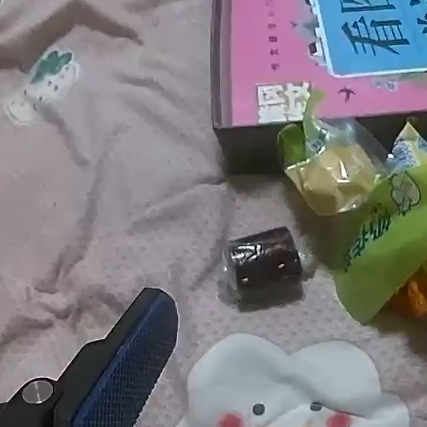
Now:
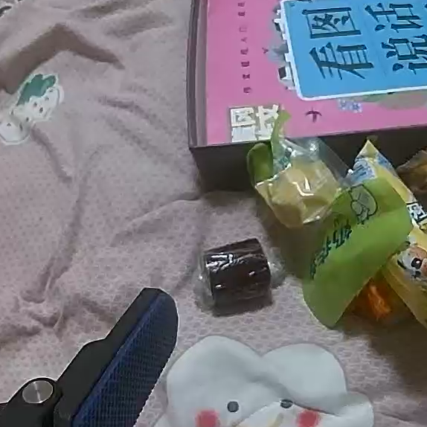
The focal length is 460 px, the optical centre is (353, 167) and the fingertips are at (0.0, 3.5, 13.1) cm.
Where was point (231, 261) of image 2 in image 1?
[259, 252]
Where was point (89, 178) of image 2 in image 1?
[106, 161]
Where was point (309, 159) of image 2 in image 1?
[344, 142]
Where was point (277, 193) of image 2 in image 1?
[310, 179]
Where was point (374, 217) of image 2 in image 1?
[417, 208]
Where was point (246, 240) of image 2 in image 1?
[274, 229]
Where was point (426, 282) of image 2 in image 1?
out of view
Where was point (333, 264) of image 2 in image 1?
[370, 257]
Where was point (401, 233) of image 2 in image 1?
out of view
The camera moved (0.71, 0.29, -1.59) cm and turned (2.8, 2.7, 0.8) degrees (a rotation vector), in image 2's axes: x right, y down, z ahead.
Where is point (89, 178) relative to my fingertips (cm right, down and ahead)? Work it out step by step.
Match in image 1: (106, 161)
Lens distortion: too large to triangulate
Depth by eye: about 22.1 cm
Right of the camera: about -14.4 cm
Down from the camera: about 0.6 cm
Offset = (right, down, depth) - fingertips = (-14.4, 0.6, 22.1) - (0.0, 3.5, 13.1) = (-14.4, -2.9, 9.0) cm
Between the fingers? no
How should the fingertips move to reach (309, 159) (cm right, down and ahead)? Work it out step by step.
Match in image 1: (344, 142)
Lens distortion: small
With the camera's turn undone = (344, 142) rotated by (-2.8, -2.7, -0.8) degrees = (322, 165)
Parallax in x = 322 - 309 = 13 px
Pixels from centre = 322 - 353 = -31 px
Depth = (focal length * move right - pixels from centre * move ahead) / parallax = (460 * 0.71 - (-31) * (-1.59)) / 13 = (326.6 - 49.29) / 13 = 277.31 / 13 = 21.3 cm
Right of the camera = (x - centre x) * depth / focal length = (309 - 353) * 21.3 / 460 = -2.0 cm
Down from the camera = (y - centre y) * depth / focal length = (159 - 167) * 21.3 / 460 = -0.4 cm
Offset = (right, down, depth) - fingertips = (-2.0, -0.4, 21.3) - (0.0, 3.5, 13.1) = (-2.0, -3.9, 8.2) cm
Between the fingers? no
